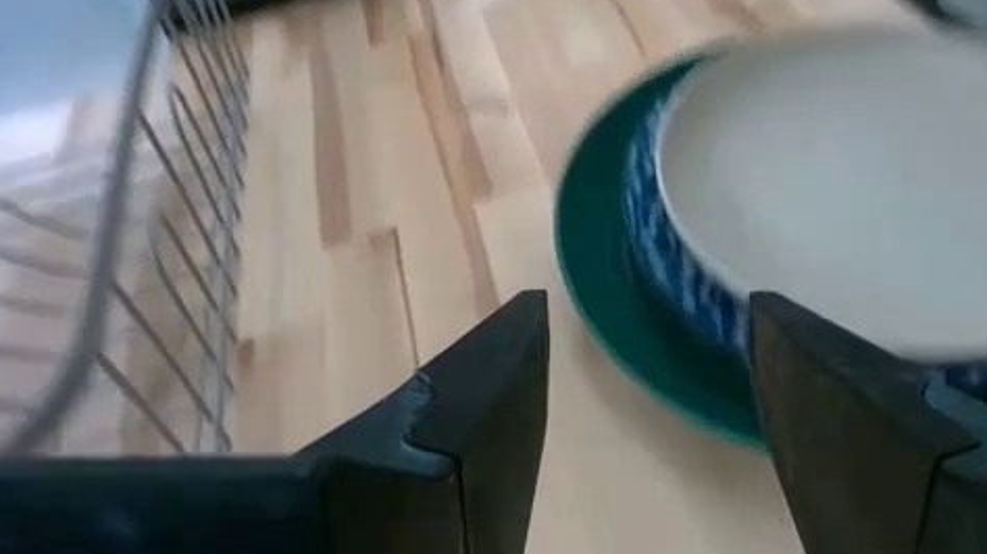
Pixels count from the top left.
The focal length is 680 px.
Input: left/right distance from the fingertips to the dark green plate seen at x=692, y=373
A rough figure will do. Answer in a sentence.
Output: The arm's lateral step to align the jaws with the dark green plate seen at x=692, y=373 is 0.03 m right.
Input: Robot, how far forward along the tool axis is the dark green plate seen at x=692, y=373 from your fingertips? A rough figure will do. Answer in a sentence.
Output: Only counting the approach direction, the dark green plate seen at x=692, y=373 is forward of the fingertip plane by 0.13 m.
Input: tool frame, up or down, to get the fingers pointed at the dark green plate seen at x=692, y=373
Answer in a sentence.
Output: To aim directly at the dark green plate seen at x=692, y=373, the end effector must shift, in its own frame, down.
